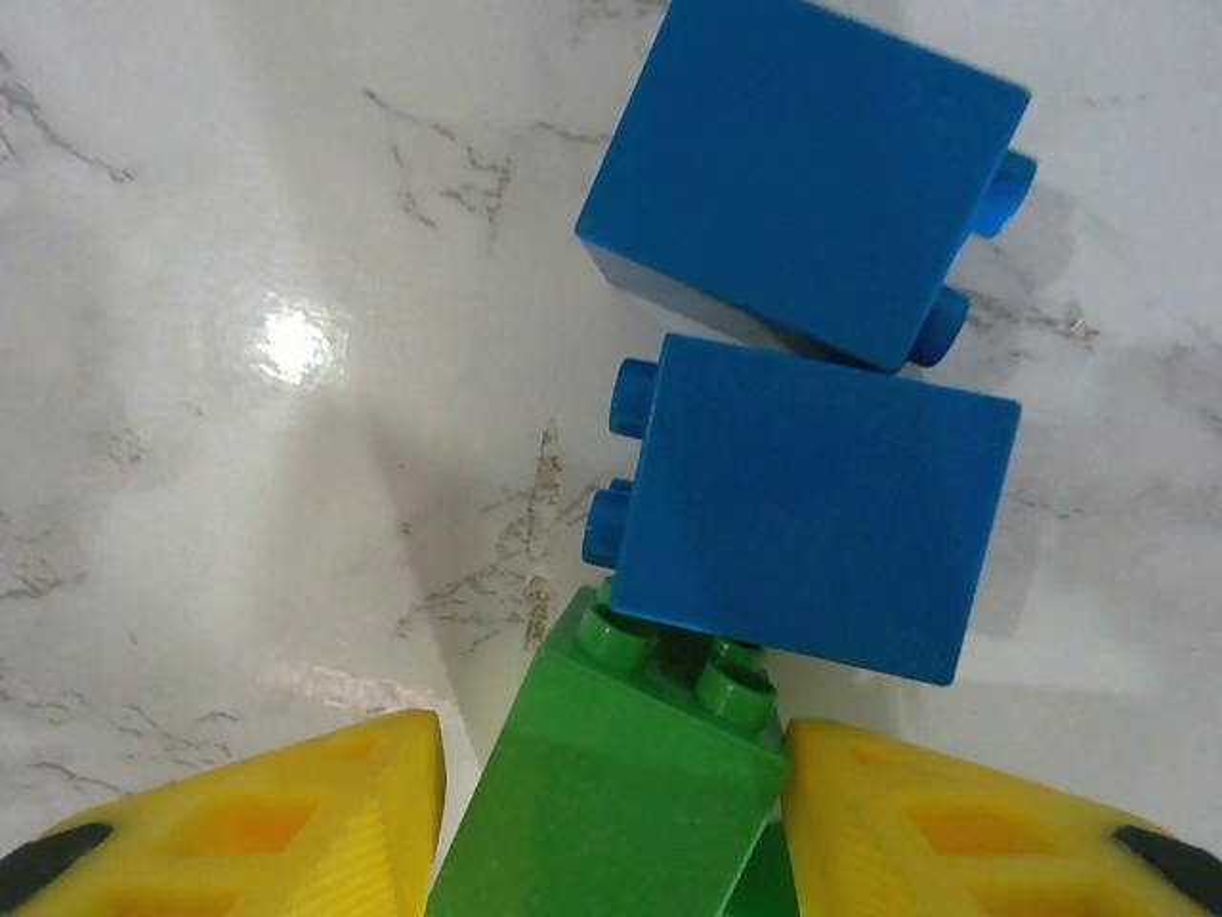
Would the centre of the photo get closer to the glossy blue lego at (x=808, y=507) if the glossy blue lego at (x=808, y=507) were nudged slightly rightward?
no
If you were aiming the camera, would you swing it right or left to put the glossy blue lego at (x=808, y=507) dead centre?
right
